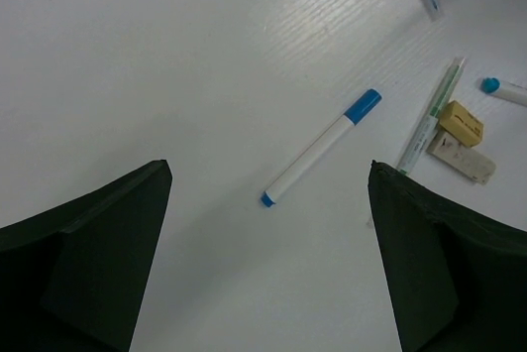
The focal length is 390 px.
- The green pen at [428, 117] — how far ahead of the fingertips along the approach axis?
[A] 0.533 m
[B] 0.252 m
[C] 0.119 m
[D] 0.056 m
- C
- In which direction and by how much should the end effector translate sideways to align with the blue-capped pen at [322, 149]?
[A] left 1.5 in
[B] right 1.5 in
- B
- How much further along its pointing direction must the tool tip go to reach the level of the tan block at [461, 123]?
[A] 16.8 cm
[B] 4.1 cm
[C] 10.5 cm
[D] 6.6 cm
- C
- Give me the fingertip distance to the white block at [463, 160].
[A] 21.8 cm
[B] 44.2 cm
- A
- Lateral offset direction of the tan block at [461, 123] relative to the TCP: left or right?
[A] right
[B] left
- A
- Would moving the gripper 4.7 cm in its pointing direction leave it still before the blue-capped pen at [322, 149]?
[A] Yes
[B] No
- A
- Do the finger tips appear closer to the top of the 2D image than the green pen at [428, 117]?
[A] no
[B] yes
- A
